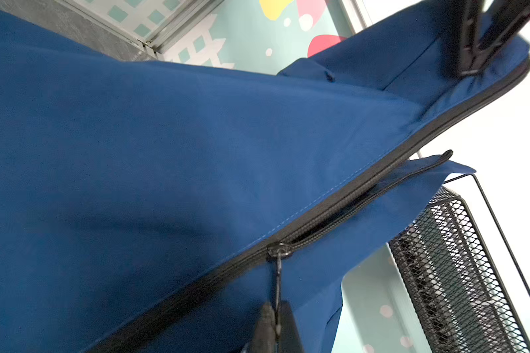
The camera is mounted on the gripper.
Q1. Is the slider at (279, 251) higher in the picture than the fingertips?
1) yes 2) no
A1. 1

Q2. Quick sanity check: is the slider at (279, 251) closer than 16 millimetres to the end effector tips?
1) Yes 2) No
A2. 2

